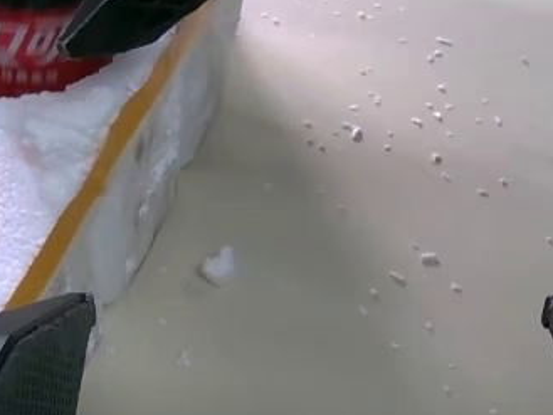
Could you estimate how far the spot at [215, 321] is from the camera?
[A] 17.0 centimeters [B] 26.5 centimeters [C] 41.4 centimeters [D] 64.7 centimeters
B
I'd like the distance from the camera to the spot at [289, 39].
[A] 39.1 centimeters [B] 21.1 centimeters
A
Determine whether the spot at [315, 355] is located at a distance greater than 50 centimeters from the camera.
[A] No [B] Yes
A
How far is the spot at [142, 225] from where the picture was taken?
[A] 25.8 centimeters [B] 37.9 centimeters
A
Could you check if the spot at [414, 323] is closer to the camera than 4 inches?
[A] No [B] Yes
A
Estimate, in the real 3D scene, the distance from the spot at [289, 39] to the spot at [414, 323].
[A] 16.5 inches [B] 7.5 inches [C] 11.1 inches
B
